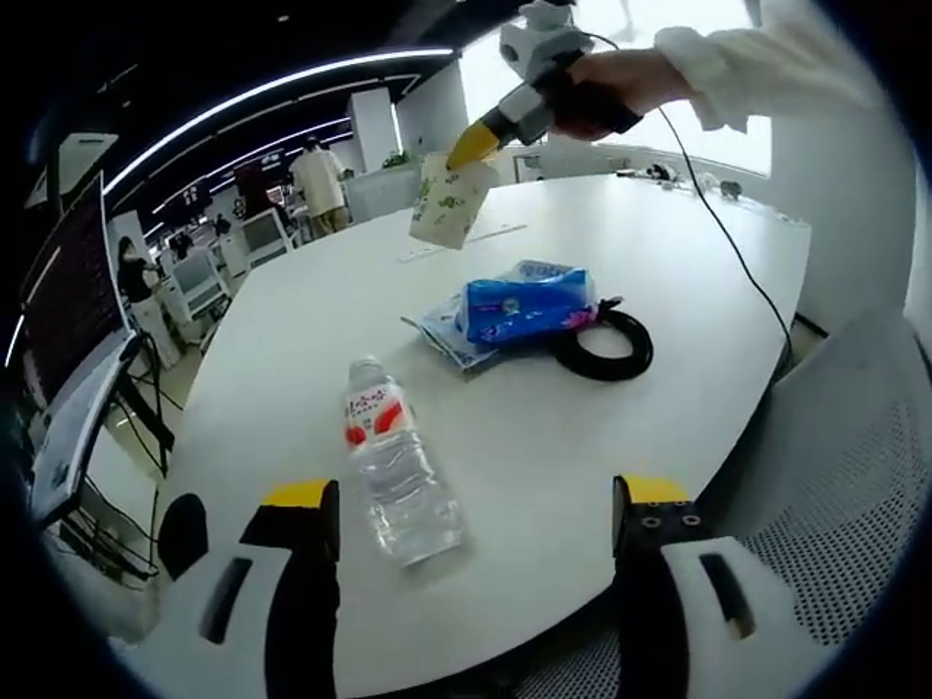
(1) what depth is the black tape roll at
Solution: 0.285 meters
(2) Before I go further, how long is the blue tissue pack?
Solution: 0.144 meters
(3) Seen from the camera, which is farther off, the blue tissue pack or the paper cup?
Solution: The blue tissue pack
